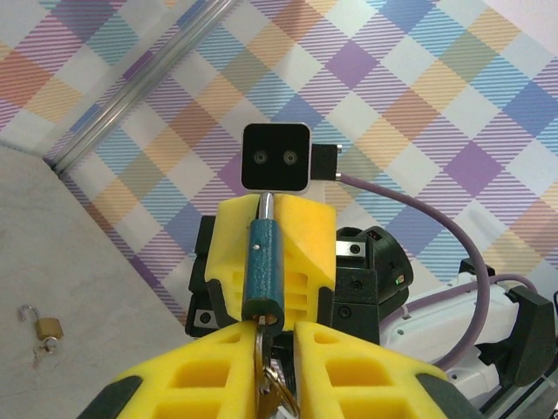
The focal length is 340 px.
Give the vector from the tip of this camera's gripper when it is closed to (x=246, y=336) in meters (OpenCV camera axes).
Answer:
(-0.007, -0.006, -0.013)

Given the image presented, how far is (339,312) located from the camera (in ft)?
0.564

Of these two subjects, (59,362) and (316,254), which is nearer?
(316,254)

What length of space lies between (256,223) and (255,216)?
1.9 cm

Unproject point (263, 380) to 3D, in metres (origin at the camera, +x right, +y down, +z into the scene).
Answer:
(-0.002, 0.039, 0.079)

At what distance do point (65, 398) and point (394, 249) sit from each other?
0.358 meters

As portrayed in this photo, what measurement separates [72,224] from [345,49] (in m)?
0.691

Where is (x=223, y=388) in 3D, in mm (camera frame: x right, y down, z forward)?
(-9, 31, 60)

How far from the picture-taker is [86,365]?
40.4cm

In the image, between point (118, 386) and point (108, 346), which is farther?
point (108, 346)

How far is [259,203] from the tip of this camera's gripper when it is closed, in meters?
0.043

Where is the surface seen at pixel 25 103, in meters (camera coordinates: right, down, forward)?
(-0.484, -0.209, 0.660)

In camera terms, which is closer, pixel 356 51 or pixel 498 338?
pixel 498 338

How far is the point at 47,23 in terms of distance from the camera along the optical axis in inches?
23.07

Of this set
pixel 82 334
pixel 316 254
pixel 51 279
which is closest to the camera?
pixel 316 254

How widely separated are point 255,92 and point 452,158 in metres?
0.465

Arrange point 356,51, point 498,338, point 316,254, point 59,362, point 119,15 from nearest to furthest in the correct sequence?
point 316,254 < point 498,338 < point 59,362 < point 119,15 < point 356,51

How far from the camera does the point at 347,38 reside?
2.591 feet

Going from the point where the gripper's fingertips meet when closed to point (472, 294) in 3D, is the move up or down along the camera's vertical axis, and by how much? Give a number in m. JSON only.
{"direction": "down", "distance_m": 0.049}

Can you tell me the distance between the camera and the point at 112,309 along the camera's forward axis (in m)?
0.532

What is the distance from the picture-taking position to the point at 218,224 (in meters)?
0.134

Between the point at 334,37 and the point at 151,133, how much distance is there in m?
0.491

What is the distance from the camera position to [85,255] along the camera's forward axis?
0.594 meters

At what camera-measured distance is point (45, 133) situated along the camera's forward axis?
74.6 centimetres

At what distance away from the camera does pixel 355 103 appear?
770 millimetres

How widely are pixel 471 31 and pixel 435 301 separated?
0.698 metres

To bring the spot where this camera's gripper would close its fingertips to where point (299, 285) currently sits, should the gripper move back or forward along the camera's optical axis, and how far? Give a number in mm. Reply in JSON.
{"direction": "forward", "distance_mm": 34}
